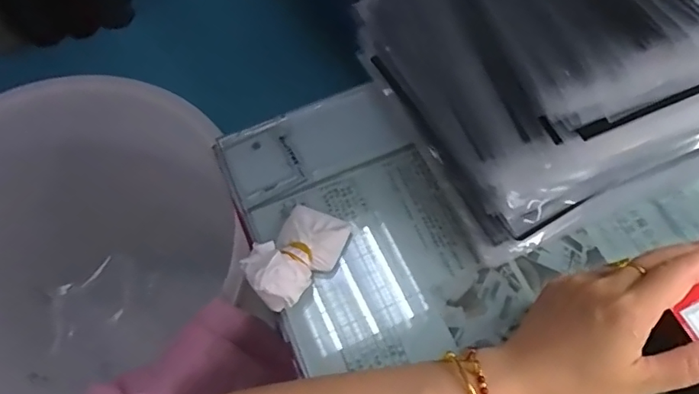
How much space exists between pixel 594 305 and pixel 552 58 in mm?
146

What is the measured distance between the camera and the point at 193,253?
103.5 centimetres

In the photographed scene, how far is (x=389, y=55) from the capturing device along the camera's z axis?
43.8 centimetres

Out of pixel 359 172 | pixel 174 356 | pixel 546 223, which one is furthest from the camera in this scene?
pixel 174 356

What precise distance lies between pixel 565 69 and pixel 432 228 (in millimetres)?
198

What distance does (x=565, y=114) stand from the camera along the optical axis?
9.60 inches

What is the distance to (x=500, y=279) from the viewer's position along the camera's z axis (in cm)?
39.6

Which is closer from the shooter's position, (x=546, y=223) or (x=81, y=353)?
(x=546, y=223)

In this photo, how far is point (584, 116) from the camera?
0.780ft

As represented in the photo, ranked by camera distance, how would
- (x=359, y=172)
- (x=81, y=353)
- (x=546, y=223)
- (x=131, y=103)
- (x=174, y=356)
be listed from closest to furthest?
(x=546, y=223) → (x=359, y=172) → (x=174, y=356) → (x=131, y=103) → (x=81, y=353)

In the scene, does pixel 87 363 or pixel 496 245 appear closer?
pixel 496 245

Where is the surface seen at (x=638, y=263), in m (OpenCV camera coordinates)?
(0.175, 0.040, 0.318)

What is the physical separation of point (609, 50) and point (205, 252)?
0.93 metres

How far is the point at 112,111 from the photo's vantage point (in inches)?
32.56

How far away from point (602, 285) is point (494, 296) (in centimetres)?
9.3

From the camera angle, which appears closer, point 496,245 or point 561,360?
point 561,360

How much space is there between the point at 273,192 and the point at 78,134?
0.56 meters

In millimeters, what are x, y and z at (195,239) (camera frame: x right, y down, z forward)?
(-306, 84, 1047)

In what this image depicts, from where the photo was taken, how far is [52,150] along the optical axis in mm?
848

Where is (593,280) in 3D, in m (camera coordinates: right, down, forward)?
(0.147, 0.050, 0.317)

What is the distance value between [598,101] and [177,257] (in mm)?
929

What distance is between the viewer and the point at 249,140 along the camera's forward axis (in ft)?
1.50

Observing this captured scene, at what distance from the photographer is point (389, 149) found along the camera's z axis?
1.465 feet
